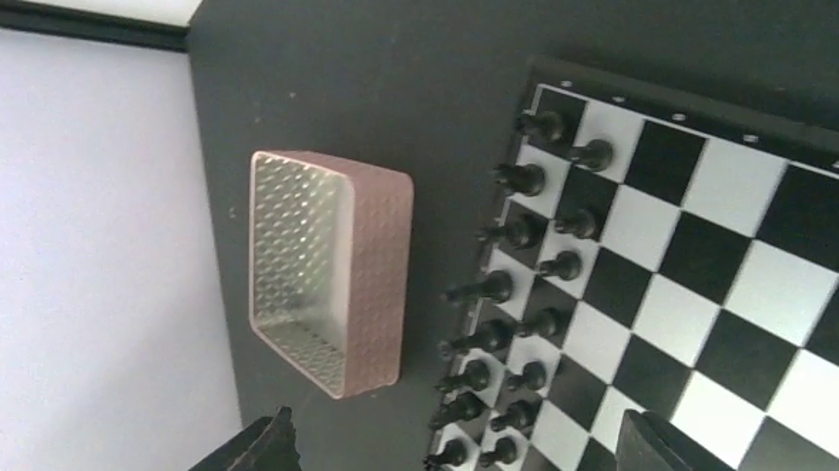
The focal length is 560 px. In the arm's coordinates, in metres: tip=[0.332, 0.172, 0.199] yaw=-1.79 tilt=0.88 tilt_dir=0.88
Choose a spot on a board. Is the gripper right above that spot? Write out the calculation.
Board: pixel (734, 303)
Where the gripper would land: (791, 304)
Error right in the image ≈ -0.021 m
Error up in the image ≈ -0.003 m
Image right, in the arm's axes = (cos(yaw), sin(yaw)) = (cos(-1.79), sin(-1.79)) = (-0.217, -0.976)
Image up, in the arm's axes = (-sin(yaw), cos(yaw)) = (0.976, -0.217)
Move = error right × image right + error up × image up = -0.021 × (-0.217, -0.976) + (-0.003) × (0.976, -0.217) = (0.002, 0.021) m
Goal = tip + move = (0.332, 0.172) + (0.002, 0.021) = (0.334, 0.193) m
Distance to move = √(0.002² + 0.021²) = 0.021 m
Lined up (within 0.02 m)? 0.021 ≥ 0.02, so no
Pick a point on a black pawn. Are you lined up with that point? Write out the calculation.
Black pawn: pixel (452, 454)
Where the gripper would land: (791, 304)
Error right in the image ≈ -0.190 m
Error up in the image ≈ -0.124 m
Image right, in the arm's axes = (cos(yaw), sin(yaw)) = (cos(-1.79), sin(-1.79)) = (-0.217, -0.976)
Image up, in the arm's axes = (-sin(yaw), cos(yaw)) = (0.976, -0.217)
Move = error right × image right + error up × image up = -0.190 × (-0.217, -0.976) + (-0.124) × (0.976, -0.217) = (-0.080, 0.212) m
Goal = tip + move = (0.332, 0.172) + (-0.080, 0.212) = (0.252, 0.384) m
Distance to move = √((-0.080)² + 0.212²) = 0.227 m
Lined up (within 0.02 m)? 0.227 ≥ 0.02, so no
